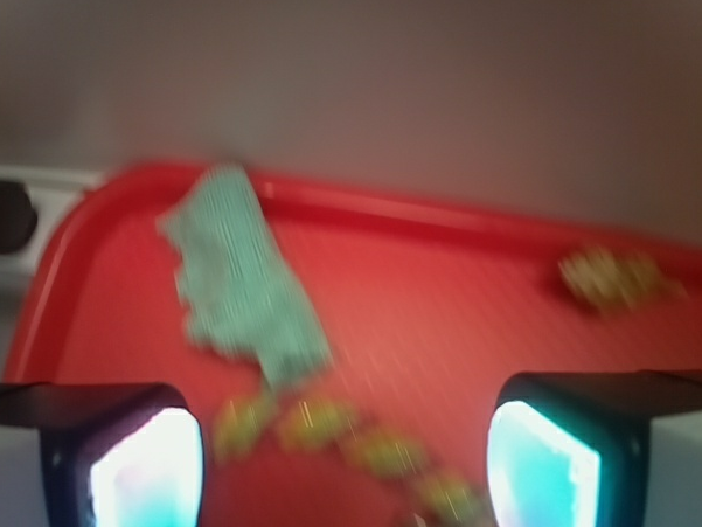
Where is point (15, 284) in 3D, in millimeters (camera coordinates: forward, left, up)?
(188, 180, -11)

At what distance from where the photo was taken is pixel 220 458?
16.2 centimetres

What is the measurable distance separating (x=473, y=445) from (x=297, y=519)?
0.273ft

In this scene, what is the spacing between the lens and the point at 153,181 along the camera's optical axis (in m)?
0.197

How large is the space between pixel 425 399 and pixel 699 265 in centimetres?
18.0

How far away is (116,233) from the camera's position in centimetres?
19.3

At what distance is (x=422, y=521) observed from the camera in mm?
158

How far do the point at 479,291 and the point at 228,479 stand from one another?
146mm

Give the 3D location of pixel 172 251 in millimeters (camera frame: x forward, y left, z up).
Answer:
(191, 91, 6)

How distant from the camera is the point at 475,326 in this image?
187mm

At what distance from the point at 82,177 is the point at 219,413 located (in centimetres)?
15.8

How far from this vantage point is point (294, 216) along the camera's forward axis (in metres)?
0.200

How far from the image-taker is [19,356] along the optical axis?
15.9cm

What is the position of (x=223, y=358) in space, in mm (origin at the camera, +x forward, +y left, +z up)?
(175, 59, -44)

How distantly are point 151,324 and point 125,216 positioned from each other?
6.1 cm

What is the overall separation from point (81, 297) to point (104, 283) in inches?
0.51

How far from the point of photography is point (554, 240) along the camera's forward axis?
20.4 cm

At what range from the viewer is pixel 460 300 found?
192mm
